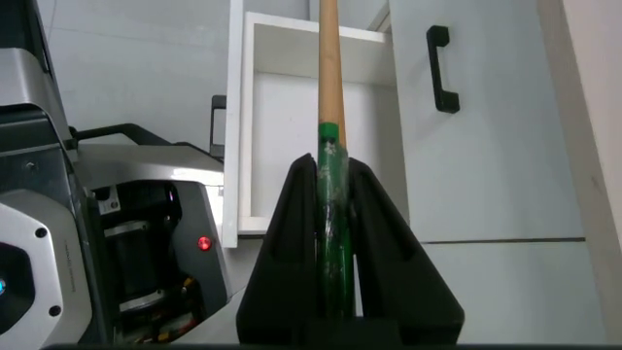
Q1. Which is closest to the camera between pixel (98, 181) and pixel (502, 122)? Return JSON.
A1. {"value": "pixel (502, 122)"}

Q2. Pixel (208, 217) — depth (inches)? Return JSON.
A2. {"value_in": 26.0}

Q3. What distance is pixel (129, 128) from the camera at (inches)? Return JSON.
A3. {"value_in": 27.0}

Q4. quick check: pixel (201, 332) or pixel (604, 160) closer to cam? Return JSON.
A4. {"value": "pixel (604, 160)"}

Q5. Depth to pixel (614, 291), please. I need it in inches. Return JSON.
A5. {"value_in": 7.4}

Q6. If you measured straight from pixel (614, 291) to pixel (502, 122) with a ruler, what would you get (inches)? Return JSON.
A6. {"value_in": 6.3}

